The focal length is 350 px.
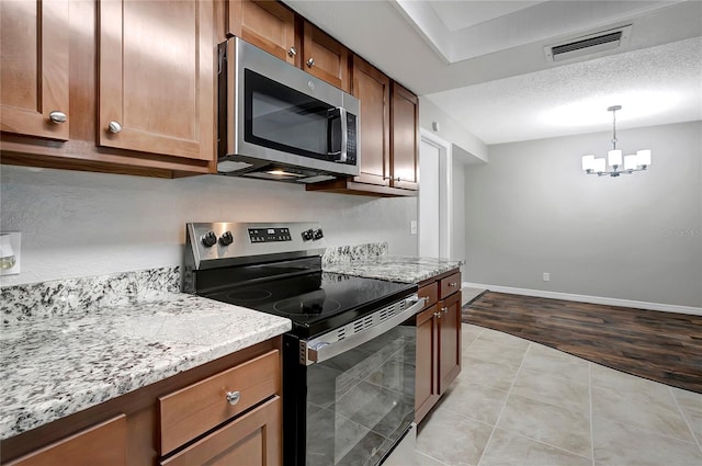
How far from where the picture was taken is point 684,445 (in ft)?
6.08

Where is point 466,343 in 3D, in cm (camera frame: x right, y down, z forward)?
(111, 106, 333)

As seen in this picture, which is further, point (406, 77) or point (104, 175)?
point (406, 77)

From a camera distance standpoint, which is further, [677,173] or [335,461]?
[677,173]

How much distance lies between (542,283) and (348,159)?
15.6 feet

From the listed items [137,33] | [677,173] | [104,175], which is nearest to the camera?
[137,33]

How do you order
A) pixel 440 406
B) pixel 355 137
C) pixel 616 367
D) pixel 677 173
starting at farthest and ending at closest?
pixel 677 173, pixel 616 367, pixel 440 406, pixel 355 137

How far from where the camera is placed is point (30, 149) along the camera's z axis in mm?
814

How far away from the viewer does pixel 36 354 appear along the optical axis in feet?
2.55

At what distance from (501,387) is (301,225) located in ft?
6.18

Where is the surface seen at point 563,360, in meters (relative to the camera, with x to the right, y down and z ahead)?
(1.82, 1.09, 2.96)

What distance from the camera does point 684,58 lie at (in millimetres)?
2648

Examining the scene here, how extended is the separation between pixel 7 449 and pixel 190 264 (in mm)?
869

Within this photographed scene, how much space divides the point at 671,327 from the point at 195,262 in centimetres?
495

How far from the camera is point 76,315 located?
108 cm

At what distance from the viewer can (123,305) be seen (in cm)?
120

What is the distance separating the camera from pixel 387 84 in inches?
88.0

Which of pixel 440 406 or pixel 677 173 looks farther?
pixel 677 173

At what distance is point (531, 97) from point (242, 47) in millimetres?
3239

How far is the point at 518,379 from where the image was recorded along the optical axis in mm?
2611

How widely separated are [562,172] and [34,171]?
5.72 meters

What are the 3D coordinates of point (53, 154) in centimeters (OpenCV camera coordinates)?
(-73, -19, 85)

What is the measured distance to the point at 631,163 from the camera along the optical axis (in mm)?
4031
